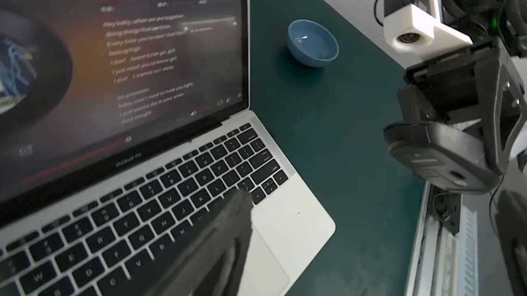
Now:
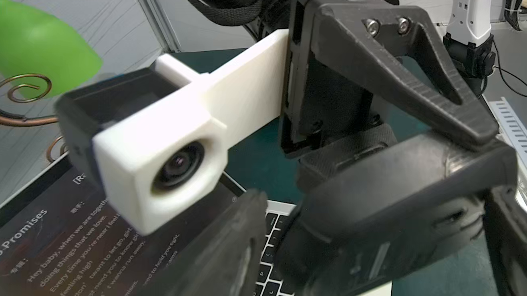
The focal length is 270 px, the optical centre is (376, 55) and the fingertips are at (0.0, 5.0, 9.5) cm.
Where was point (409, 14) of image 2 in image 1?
[521, 102]
